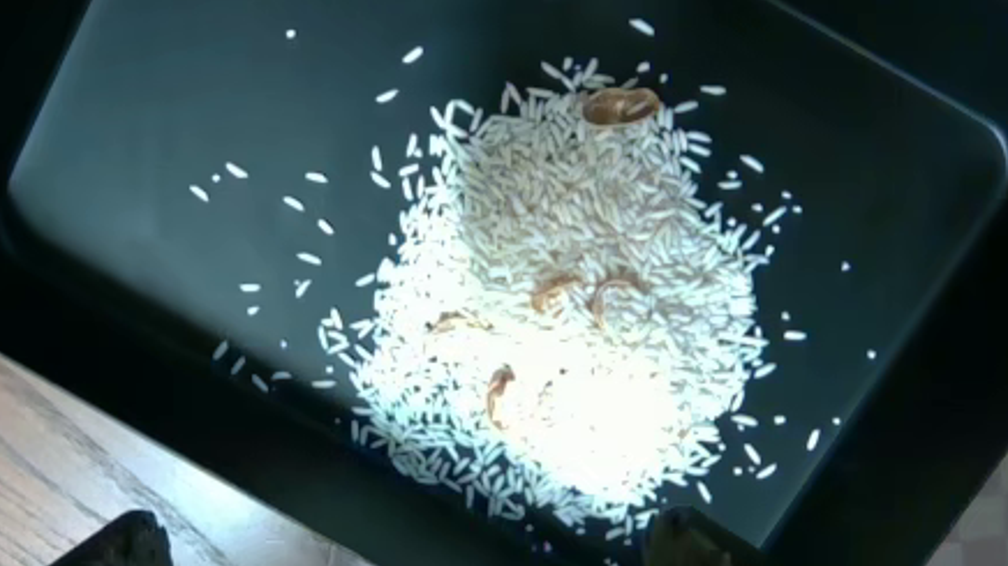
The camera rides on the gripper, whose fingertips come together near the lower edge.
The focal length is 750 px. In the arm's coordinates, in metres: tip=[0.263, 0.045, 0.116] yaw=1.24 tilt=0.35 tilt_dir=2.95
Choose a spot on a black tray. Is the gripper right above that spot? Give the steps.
Black tray: pixel (58, 248)
Spot straight below the gripper: (419, 352)
Gap right in the image ≈ -0.108 m
Gap up in the image ≈ 0.028 m
Image right, in the arm's axes = (cos(yaw), sin(yaw)) = (cos(1.24), sin(1.24)) = (0.325, 0.946)
Image up, in the arm's axes = (-sin(yaw), cos(yaw)) = (-0.946, 0.325)
Move = gap right * image right + gap up * image up = -0.108 * (0.325, 0.946) + 0.028 * (-0.946, 0.325) = (-0.062, -0.093) m
Target = tip + move = (0.263, 0.045) + (-0.062, -0.093) = (0.201, -0.048) m
Length of the move = sqrt((-0.062)^2 + (-0.093)^2) = 0.112 m
Lined up (within 0.02 m)? 0.112 >= 0.02, so no
